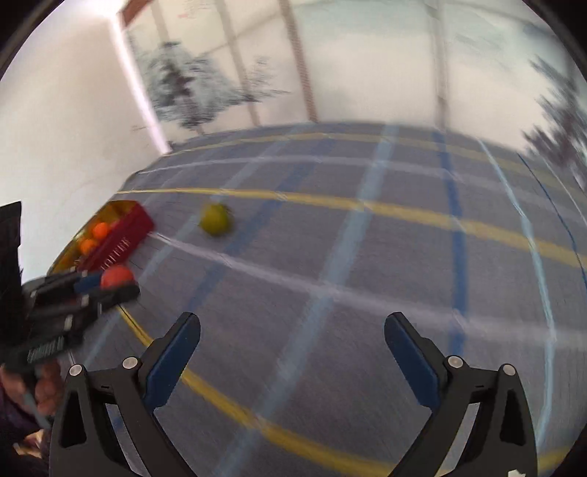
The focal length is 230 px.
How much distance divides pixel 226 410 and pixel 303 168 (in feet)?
1.021

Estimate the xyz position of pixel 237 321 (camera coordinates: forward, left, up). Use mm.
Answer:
(167, 42, -56)

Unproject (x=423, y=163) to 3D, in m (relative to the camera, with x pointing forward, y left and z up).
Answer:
(0.271, -0.191, 0.124)

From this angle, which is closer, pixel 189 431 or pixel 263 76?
pixel 189 431

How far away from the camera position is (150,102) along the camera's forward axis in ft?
4.151

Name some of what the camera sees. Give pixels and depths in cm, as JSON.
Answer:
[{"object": "tomato", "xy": [116, 276], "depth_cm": 13.9}, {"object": "tin", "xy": [121, 235], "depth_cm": 25.6}]

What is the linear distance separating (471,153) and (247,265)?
406mm

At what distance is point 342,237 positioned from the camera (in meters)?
0.205

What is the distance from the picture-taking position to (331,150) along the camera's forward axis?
0.349m

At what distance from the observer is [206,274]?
210 millimetres

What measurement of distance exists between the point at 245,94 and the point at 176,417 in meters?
1.338

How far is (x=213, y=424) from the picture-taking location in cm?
11.1

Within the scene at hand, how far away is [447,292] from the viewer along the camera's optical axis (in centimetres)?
14.0

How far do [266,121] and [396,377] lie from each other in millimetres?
1212

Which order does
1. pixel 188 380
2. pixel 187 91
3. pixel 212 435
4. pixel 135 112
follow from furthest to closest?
pixel 135 112 > pixel 187 91 > pixel 188 380 > pixel 212 435

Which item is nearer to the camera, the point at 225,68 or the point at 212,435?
the point at 212,435

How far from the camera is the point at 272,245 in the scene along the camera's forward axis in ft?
0.713

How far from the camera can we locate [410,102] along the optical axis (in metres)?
0.574
